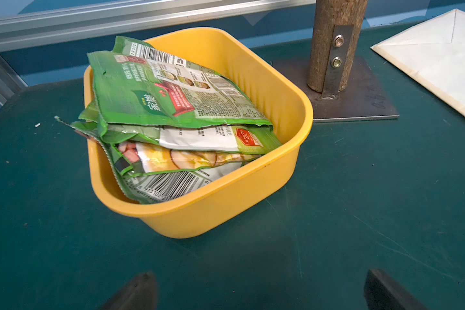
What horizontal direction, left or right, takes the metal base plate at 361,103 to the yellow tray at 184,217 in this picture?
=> left
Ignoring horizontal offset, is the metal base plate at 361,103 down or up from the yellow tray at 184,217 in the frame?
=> up
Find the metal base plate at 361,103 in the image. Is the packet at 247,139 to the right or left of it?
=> left
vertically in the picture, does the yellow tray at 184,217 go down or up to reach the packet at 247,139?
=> up
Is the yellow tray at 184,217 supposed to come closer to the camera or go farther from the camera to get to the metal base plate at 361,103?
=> farther
